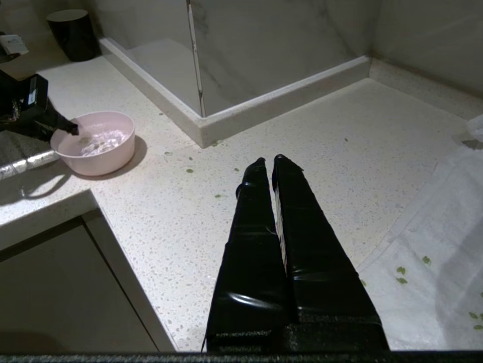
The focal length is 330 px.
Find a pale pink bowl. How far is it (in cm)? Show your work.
Pixel: (103, 163)
Endpoints: (55, 152), (134, 136)
Size in pixels = √((134 − 55)² + (152 − 136)²) = 81 px
Actual size ≈ 11.8 cm
Distance from the camera = focal length × actual size / size in pixels = 330 × 11.8 / 81 = 48.1 cm
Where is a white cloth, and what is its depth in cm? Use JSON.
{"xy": [455, 227], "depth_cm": 39.1}
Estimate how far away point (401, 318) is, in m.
0.31
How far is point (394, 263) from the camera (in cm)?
35.9
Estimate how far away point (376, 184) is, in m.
0.45
